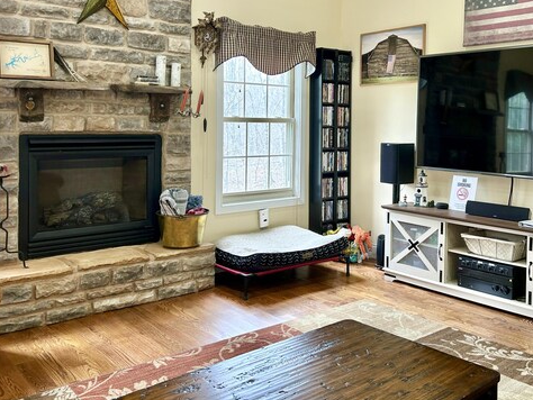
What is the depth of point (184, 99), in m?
4.21
